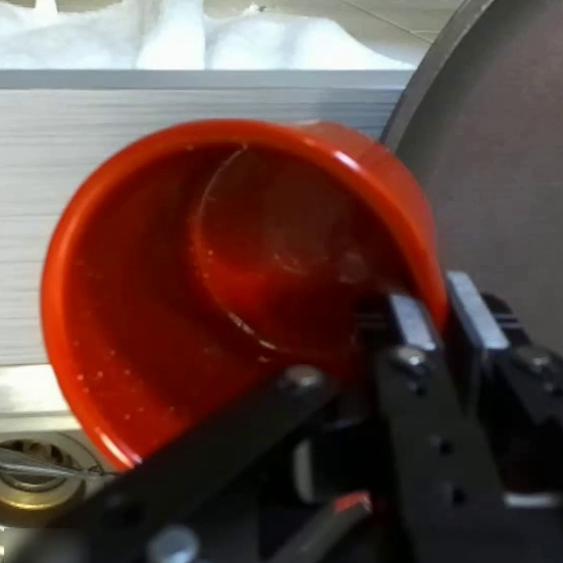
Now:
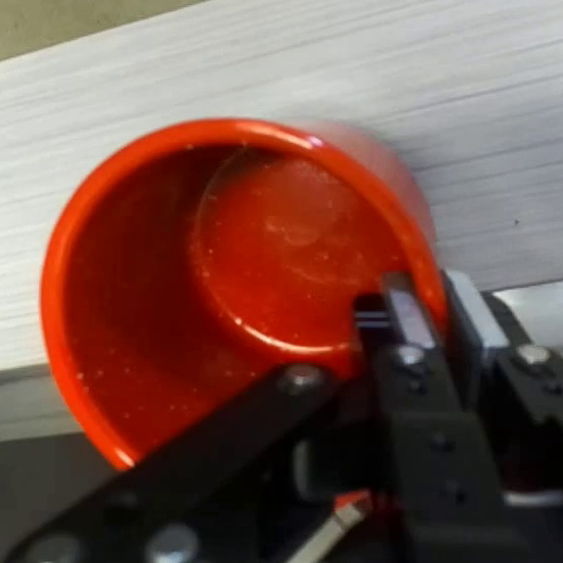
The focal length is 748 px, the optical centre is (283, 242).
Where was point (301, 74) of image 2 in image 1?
out of view
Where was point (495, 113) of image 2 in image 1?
hidden
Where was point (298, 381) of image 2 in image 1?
on the gripper
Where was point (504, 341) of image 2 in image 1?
on the gripper
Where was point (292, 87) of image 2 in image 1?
out of view
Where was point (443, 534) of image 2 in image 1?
on the gripper
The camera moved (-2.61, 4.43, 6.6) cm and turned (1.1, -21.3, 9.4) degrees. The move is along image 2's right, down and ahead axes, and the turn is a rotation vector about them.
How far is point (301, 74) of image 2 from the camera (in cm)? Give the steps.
In image 1: out of view, so can't triangulate
Estimated depth ≈ 23.8 cm
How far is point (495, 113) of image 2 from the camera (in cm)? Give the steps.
In image 1: hidden, so can't triangulate
Estimated depth ≈ 23.2 cm
